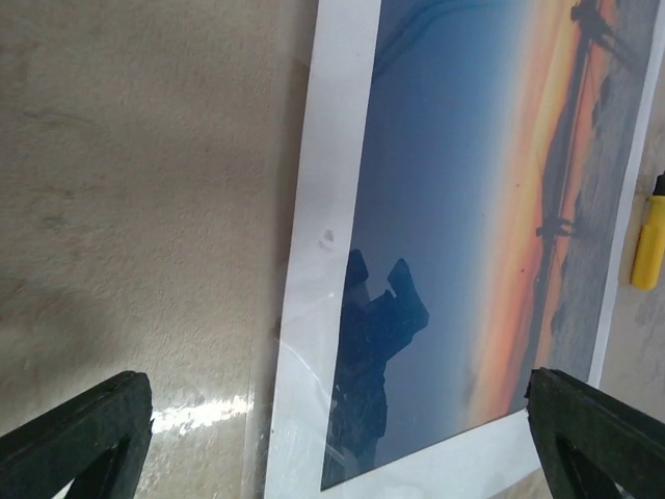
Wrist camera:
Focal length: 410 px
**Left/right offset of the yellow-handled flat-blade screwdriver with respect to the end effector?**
Right 27.1 cm

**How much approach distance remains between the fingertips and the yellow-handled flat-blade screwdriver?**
24.2 cm

